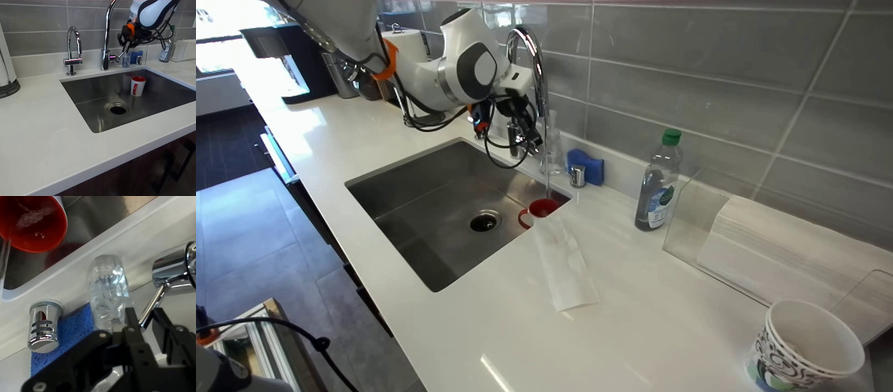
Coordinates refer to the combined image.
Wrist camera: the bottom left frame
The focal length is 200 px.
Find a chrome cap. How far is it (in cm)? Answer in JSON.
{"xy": [44, 324], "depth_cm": 24.5}
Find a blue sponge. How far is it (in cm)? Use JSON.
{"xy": [72, 329], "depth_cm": 26.4}
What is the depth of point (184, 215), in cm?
21.0
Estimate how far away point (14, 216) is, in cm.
27.0
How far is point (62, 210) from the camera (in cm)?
24.5
